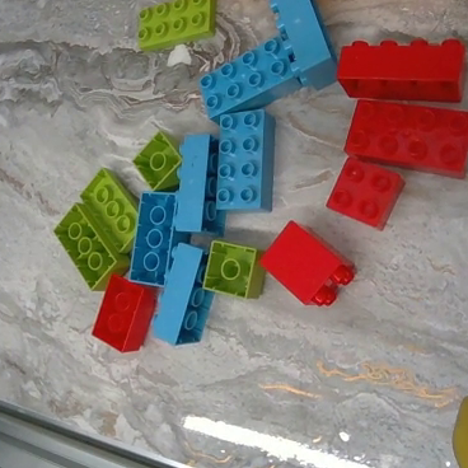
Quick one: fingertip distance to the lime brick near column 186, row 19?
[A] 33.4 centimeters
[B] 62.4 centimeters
[A] 33.4 centimeters
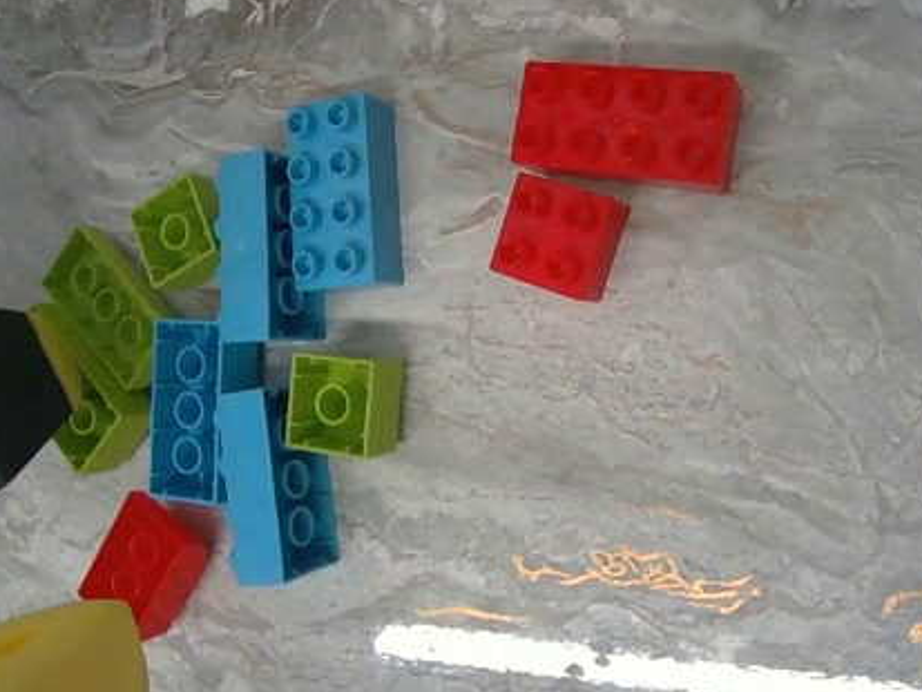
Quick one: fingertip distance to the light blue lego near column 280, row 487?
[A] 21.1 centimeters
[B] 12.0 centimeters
[A] 21.1 centimeters
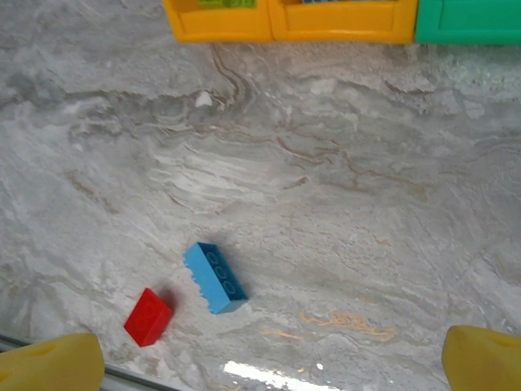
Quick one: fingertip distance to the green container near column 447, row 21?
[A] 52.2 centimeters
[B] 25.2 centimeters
[B] 25.2 centimeters
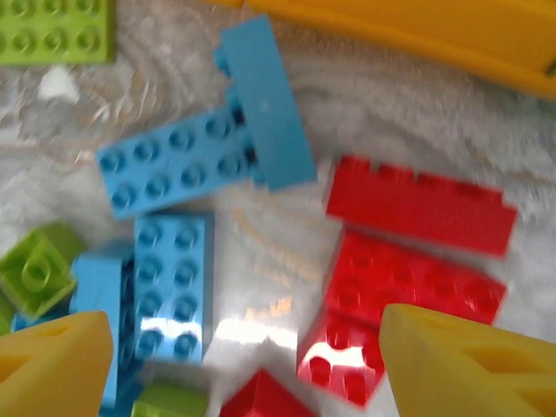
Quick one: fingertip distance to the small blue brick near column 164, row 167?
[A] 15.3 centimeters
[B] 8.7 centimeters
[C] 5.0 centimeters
[B] 8.7 centimeters
